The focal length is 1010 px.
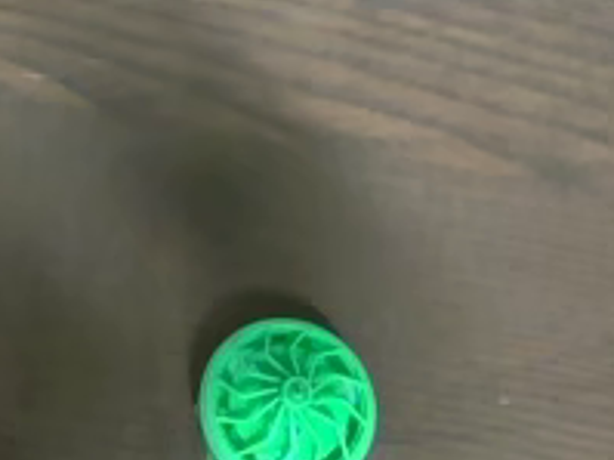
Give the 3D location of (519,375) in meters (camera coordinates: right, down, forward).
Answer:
(0.067, 0.047, 0.348)

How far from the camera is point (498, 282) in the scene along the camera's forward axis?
0.359 meters

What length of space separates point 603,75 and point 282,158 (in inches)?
5.21

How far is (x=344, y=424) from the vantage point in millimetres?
297

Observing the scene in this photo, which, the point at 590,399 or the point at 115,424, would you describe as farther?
the point at 590,399

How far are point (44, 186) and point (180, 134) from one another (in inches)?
2.06

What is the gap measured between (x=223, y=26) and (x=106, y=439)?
0.161 metres

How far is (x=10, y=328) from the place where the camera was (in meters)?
0.314

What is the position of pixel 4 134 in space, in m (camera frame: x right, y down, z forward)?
(-0.106, -0.033, 0.340)

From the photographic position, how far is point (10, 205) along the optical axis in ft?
1.082

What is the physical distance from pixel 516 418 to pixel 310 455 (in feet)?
0.268

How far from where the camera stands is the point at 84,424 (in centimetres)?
30.8

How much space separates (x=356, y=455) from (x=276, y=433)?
0.024 metres

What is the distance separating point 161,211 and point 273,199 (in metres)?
0.039

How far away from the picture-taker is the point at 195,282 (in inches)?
13.17

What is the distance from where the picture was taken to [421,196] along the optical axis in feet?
1.201

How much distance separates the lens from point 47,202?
33.3 centimetres

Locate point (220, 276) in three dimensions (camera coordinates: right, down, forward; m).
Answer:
(-0.030, 0.015, 0.337)

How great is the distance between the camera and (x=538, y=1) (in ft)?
1.351
